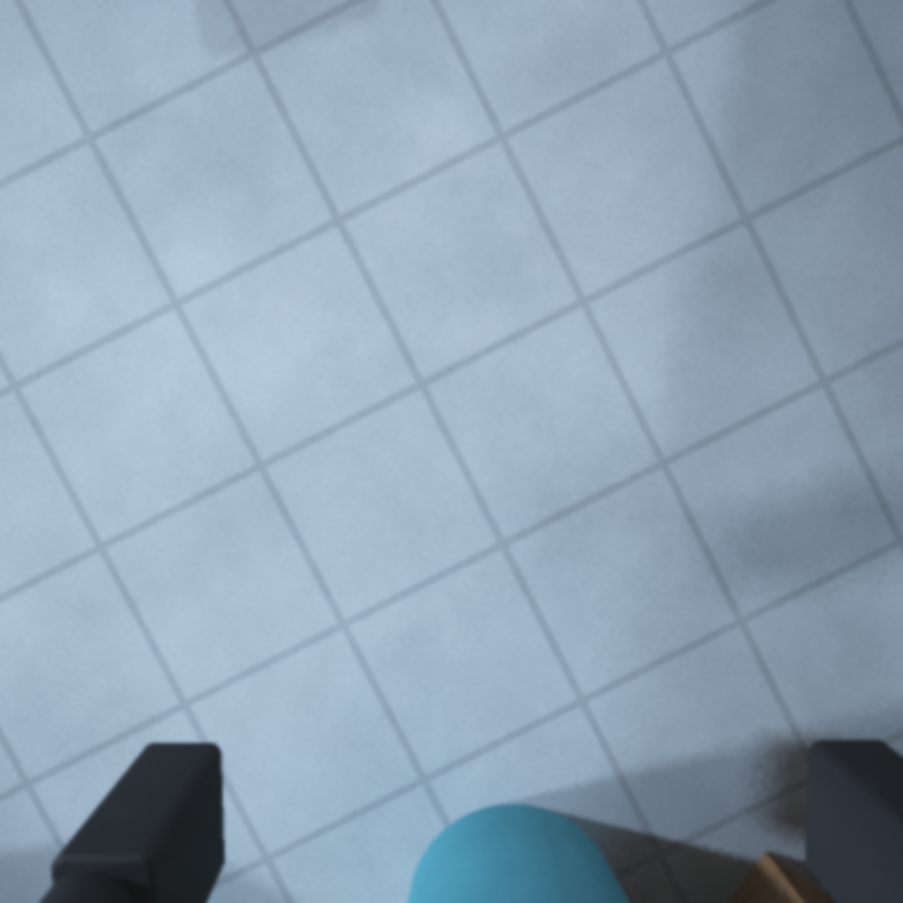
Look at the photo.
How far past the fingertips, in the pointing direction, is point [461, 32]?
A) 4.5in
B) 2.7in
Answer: B
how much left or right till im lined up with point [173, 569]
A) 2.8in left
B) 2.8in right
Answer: A
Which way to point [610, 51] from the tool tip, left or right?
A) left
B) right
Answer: B
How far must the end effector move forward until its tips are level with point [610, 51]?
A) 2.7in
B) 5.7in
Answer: A
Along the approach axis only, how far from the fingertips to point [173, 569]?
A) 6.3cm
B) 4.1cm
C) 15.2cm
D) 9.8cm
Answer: A
